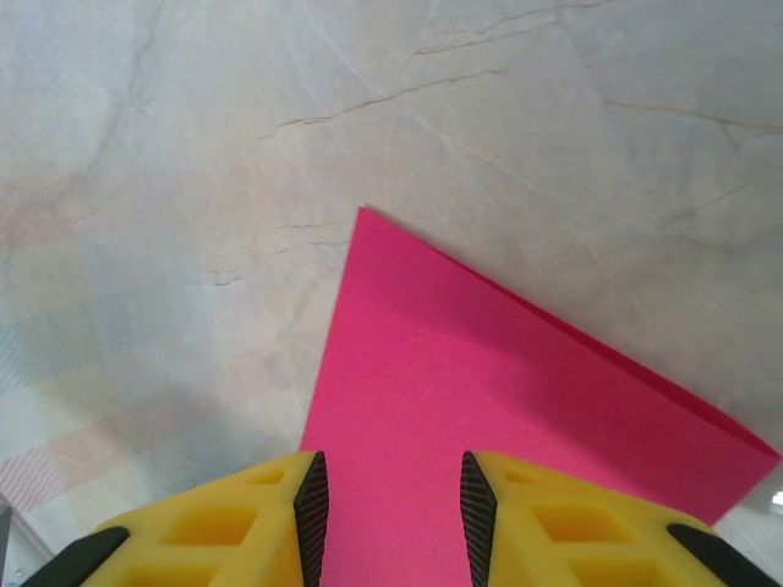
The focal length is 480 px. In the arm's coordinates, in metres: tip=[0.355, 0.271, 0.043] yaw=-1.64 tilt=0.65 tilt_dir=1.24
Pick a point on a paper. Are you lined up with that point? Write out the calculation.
Paper: pixel (444, 366)
Going straight down, the gripper lands at: (467, 409)
Gap right in the image ≈ -0.007 m
Gap up in the image ≈ 0.011 m
Image right, in the arm's axes = (cos(yaw), sin(yaw)) = (cos(-1.64), sin(-1.64)) = (-0.069, -0.998)
Image up, in the arm's axes = (-sin(yaw), cos(yaw)) = (0.998, -0.069)
Move = gap right · image right + gap up · image up = -0.007 · (-0.069, -0.998) + 0.011 · (0.998, -0.069) = (0.011, 0.006) m
Target = tip + move = (0.355, 0.271) + (0.011, 0.006) = (0.366, 0.277) m
Distance to move = √(0.011² + 0.006²) = 0.013 m
Lined up (within 0.02 m)? 0.013 < 0.02, so yes
